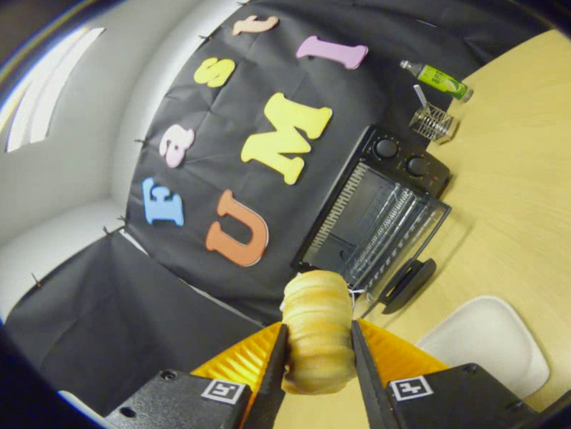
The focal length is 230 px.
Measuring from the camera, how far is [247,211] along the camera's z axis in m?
0.99

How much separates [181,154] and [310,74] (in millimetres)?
775

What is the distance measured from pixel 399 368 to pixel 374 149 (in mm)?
360

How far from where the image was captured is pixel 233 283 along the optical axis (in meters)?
1.06

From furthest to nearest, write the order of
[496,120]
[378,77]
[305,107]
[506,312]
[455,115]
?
[305,107] → [378,77] → [455,115] → [496,120] → [506,312]

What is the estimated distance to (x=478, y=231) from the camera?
0.693 ft

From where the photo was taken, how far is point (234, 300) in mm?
1090

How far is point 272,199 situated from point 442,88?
739 millimetres

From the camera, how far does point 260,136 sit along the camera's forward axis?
3.076ft

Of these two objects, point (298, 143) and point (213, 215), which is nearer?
point (298, 143)

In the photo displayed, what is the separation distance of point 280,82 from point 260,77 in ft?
0.41

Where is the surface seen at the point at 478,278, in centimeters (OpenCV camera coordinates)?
(19.6, 7.2, 17.2)

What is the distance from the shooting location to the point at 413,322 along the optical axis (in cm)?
23.9

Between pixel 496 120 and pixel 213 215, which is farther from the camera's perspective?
pixel 213 215

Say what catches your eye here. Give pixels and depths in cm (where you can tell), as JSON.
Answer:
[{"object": "black toaster oven", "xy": [372, 216], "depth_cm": 41.0}, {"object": "wooden table", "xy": [544, 202]}, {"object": "green bottle", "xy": [438, 80], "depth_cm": 38.3}, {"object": "white plate", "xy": [491, 342], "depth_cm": 10.5}, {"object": "dark handle", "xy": [407, 284], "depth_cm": 27.3}, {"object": "small wire holder", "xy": [431, 121]}]

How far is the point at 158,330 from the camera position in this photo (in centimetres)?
88.4

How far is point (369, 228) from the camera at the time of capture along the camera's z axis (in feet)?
1.39

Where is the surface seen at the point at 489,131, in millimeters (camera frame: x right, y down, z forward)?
(331, -175, 260)
